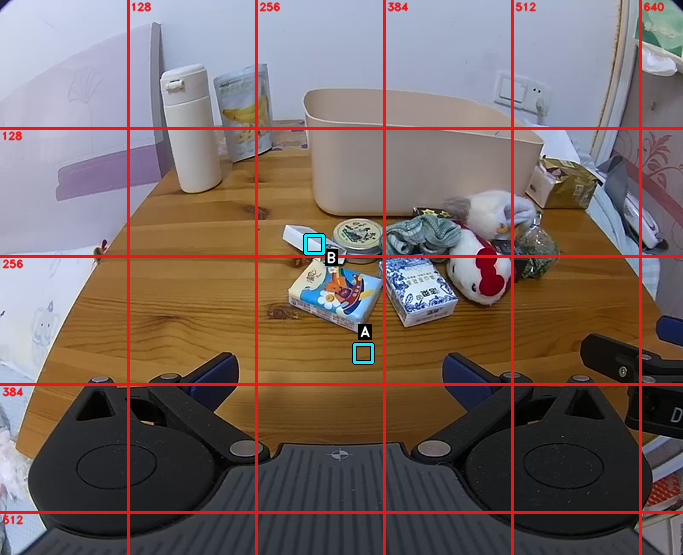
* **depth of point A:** 9.3 inches
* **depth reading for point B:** 11.0 inches
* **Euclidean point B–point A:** 4.2 inches
